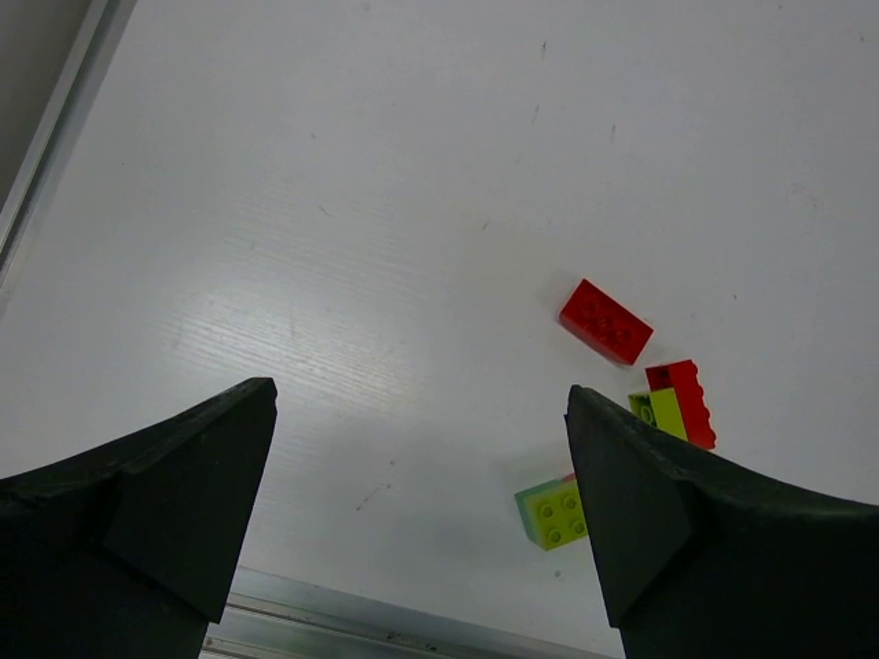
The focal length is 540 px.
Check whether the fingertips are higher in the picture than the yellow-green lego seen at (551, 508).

yes

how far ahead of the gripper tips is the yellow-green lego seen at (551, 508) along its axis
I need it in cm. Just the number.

4.9

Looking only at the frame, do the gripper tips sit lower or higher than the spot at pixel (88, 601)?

higher

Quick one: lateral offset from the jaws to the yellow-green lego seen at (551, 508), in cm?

7.6 right

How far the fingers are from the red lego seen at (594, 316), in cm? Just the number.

25.8

